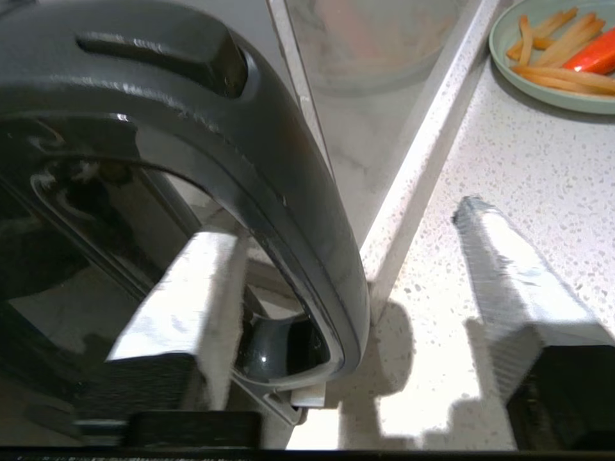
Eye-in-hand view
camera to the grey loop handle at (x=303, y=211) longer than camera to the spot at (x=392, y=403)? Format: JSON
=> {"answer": false}
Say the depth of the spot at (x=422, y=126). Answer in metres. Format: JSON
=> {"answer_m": 0.302}
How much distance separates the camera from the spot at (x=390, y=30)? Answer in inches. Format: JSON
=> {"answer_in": 8.6}
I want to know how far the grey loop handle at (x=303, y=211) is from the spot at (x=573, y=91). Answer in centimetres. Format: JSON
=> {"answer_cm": 33.2}
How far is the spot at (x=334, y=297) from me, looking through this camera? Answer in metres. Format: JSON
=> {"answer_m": 0.119}
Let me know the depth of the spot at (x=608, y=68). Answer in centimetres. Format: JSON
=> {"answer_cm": 32.8}
